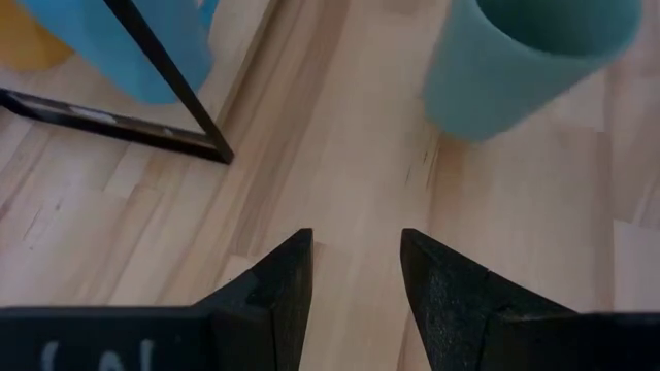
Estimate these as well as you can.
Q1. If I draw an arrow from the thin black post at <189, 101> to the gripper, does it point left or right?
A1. right

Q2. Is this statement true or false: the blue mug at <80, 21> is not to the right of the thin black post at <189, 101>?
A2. true

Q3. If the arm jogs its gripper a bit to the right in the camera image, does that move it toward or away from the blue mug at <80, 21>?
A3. away from

